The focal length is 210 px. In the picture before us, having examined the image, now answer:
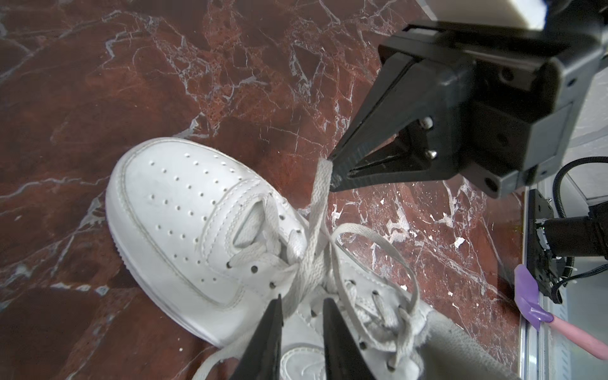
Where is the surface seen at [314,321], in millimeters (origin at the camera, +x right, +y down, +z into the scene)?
(6, 65, 111)

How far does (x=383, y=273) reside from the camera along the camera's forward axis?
0.235m

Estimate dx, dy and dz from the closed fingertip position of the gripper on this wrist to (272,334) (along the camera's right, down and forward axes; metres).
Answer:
(-0.009, -0.005, -0.022)

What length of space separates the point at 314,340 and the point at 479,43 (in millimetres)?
160

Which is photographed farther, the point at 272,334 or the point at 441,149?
the point at 441,149

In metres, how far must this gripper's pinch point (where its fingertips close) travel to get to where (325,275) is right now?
0.022

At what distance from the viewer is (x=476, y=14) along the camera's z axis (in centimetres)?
9.9

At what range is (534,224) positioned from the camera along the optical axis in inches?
15.84

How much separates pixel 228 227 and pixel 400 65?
0.125 meters

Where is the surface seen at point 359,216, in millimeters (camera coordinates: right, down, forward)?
(64, 29, 241)

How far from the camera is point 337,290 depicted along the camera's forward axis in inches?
4.24

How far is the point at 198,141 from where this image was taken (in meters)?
0.187

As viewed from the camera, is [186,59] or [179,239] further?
[186,59]

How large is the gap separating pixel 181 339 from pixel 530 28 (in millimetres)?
245

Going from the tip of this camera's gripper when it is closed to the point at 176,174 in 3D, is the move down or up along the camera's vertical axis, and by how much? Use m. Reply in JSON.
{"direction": "up", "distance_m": 0.059}

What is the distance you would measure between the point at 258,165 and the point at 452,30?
0.535 feet

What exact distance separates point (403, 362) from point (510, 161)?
0.333 ft

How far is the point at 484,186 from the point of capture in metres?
0.117

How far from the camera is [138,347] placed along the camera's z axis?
5.38 inches

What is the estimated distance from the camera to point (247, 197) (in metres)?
0.121

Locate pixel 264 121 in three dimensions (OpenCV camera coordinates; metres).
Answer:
(-0.039, -0.065, 0.220)

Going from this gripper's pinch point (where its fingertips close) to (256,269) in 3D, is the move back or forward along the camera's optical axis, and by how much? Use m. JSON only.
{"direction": "forward", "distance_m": 0.026}

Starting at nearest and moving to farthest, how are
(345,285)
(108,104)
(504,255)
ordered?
(345,285)
(108,104)
(504,255)

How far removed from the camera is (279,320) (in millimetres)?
84

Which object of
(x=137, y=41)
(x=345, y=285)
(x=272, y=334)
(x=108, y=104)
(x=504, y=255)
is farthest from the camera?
(x=504, y=255)

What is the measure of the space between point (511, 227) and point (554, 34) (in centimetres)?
43.3

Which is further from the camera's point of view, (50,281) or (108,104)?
(108,104)
